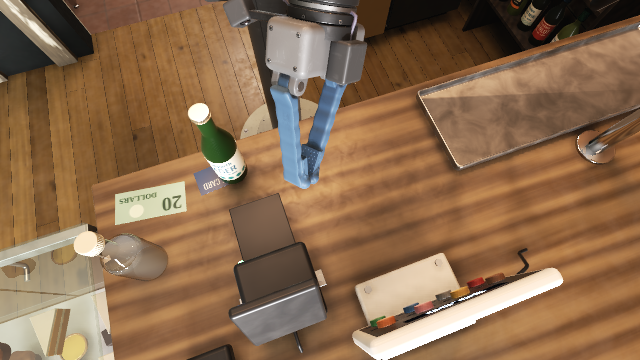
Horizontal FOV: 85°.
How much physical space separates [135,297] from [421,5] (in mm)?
2068

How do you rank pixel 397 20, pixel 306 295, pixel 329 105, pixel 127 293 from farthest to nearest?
1. pixel 397 20
2. pixel 127 293
3. pixel 306 295
4. pixel 329 105

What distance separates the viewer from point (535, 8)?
5.624 feet

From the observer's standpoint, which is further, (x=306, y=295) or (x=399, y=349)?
(x=306, y=295)

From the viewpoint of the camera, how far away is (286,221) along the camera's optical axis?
25.75 inches

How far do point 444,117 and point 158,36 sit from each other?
2.085 m

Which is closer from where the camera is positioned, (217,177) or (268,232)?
(268,232)

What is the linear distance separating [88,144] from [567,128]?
7.120ft

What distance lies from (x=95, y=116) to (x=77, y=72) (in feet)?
1.167

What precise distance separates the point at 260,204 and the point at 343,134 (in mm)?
241

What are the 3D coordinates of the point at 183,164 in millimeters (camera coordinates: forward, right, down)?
(735, -288, -33)

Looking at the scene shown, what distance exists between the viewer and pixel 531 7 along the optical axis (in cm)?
173.0

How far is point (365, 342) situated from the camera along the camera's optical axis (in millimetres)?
427

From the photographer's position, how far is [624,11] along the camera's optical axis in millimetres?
1403

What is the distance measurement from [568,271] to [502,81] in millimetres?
431

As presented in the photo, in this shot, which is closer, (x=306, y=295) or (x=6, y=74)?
(x=306, y=295)

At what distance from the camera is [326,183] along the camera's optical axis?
720 millimetres

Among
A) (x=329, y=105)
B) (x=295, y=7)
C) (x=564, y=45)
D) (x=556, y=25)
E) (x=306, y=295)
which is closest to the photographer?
(x=295, y=7)

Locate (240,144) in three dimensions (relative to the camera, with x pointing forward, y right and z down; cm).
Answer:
(75.2, -17.2, -7.7)

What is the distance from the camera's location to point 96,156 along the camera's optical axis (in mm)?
1906

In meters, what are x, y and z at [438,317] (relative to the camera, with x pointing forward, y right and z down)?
(0.401, 0.136, 0.158)

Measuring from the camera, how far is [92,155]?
1908 mm

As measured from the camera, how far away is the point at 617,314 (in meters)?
0.630
